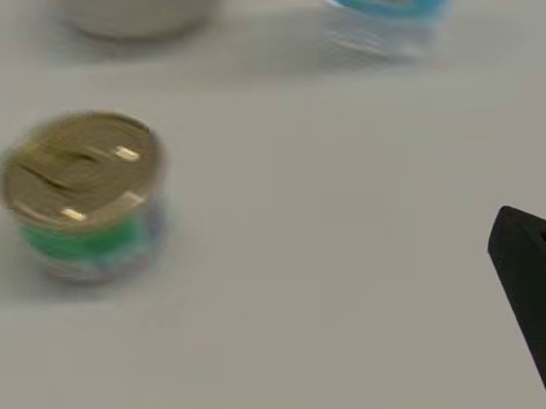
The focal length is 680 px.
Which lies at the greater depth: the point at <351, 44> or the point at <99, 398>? point at <351, 44>
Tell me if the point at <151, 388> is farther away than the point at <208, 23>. No.
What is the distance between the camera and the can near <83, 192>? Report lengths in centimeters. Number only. 26.5
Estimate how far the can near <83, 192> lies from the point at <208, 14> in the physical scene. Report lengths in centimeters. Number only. 19.0
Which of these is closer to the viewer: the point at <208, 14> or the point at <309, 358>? point at <309, 358>
